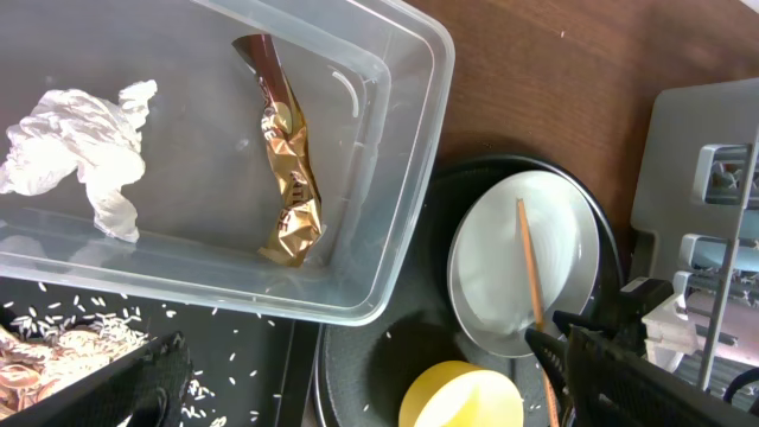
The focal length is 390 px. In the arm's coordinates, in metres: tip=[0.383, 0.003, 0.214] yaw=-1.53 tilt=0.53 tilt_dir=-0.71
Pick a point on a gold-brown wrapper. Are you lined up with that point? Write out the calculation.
Gold-brown wrapper: at (297, 233)
Where the gripper would land: (277, 240)
Gap right in the image ≈ 0.013 m
Gap up in the image ≈ 0.005 m
Image right, in the arm's axes = (cos(yaw), sin(yaw)) = (cos(-1.53), sin(-1.53)) = (0.041, -0.999)
Image up, in the arm's axes = (-sin(yaw), cos(yaw)) = (0.999, 0.041)
Move = gap right × image right + gap up × image up = 0.013 × (0.041, -0.999) + 0.005 × (0.999, 0.041) = (0.006, -0.013) m
Goal = tip + move = (0.383, 0.003) + (0.006, -0.013) = (0.389, -0.010) m
Distance to move = √(0.006² + (-0.013)²) = 0.014 m
Lined up (within 0.02 m)? 0.014 < 0.02, so yes
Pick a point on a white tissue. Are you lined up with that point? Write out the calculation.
White tissue: at (77, 134)
Where the gripper would land: (277, 240)
Gap right in the image ≈ -0.110 m
Gap up in the image ≈ 0.068 m
Image right, in the arm's axes = (cos(yaw), sin(yaw)) = (cos(-1.53), sin(-1.53)) = (0.041, -0.999)
Image up, in the arm's axes = (-sin(yaw), cos(yaw)) = (0.999, 0.041)
Move = gap right × image right + gap up × image up = -0.110 × (0.041, -0.999) + 0.068 × (0.999, 0.041) = (0.063, 0.113) m
Goal = tip + move = (0.383, 0.003) + (0.063, 0.113) = (0.446, 0.116) m
Distance to move = √(0.063² + 0.113²) = 0.129 m
Lined up (within 0.02 m)? 0.129 ≥ 0.02, so no
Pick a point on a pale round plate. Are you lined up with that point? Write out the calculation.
Pale round plate: at (489, 284)
Where the gripper would land: (277, 240)
Gap right in the image ≈ 0.208 m
Gap up in the image ≈ -0.058 m
Image right, in the arm's axes = (cos(yaw), sin(yaw)) = (cos(-1.53), sin(-1.53)) = (0.041, -0.999)
Image up, in the arm's axes = (-sin(yaw), cos(yaw)) = (0.999, 0.041)
Move = gap right × image right + gap up × image up = 0.208 × (0.041, -0.999) + (-0.058) × (0.999, 0.041) = (-0.049, -0.210) m
Goal = tip + move = (0.383, 0.003) + (-0.049, -0.210) = (0.334, -0.207) m
Distance to move = √((-0.049)² + (-0.210)²) = 0.216 m
Lined up (within 0.02 m)? 0.216 ≥ 0.02, so no
